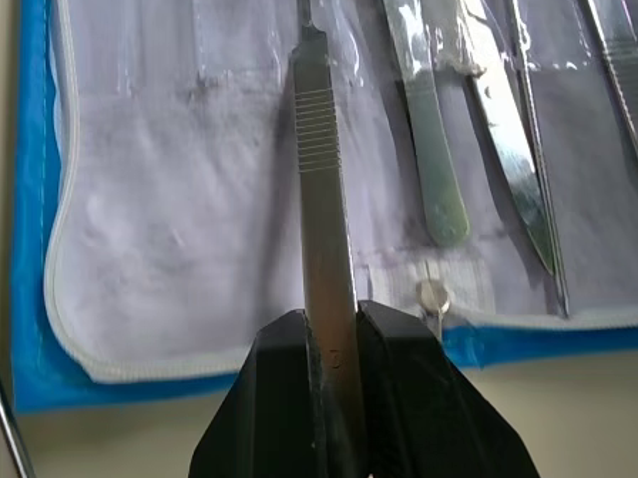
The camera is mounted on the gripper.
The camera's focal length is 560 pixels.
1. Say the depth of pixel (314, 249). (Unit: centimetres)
About 10 centimetres from the camera.
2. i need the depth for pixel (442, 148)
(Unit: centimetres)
Roughly 14 centimetres from the viewpoint.
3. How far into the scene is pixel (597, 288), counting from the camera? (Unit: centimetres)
It's about 13 centimetres away.
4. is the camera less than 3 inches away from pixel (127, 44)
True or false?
false
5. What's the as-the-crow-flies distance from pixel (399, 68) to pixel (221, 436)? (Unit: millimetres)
About 104 millimetres apart.
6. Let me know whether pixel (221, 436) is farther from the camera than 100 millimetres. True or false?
false
